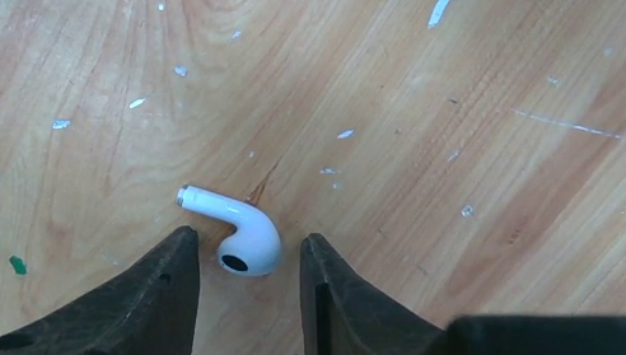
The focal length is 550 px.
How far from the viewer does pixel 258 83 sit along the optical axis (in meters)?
0.14

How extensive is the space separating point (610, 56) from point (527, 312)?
0.07 meters

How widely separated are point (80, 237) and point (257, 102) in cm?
6.2

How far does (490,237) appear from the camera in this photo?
0.16 m

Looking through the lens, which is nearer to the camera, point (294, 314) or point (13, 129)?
point (13, 129)

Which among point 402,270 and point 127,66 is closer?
point 127,66

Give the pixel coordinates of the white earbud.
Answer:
(244, 242)

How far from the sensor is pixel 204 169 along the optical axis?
0.14 metres

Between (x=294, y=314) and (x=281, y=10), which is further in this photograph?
(x=294, y=314)

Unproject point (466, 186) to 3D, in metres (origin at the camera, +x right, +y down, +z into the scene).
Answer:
(0.041, 0.002, 0.151)

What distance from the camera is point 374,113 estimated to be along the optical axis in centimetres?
14.3

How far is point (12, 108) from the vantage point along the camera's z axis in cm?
13.5

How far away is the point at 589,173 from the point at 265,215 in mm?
88

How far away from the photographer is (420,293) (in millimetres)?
159

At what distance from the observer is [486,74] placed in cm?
14.2

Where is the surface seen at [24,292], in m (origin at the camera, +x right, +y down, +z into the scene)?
(-0.083, 0.033, 0.150)

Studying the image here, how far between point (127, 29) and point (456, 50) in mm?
82

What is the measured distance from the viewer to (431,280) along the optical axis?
0.16 m
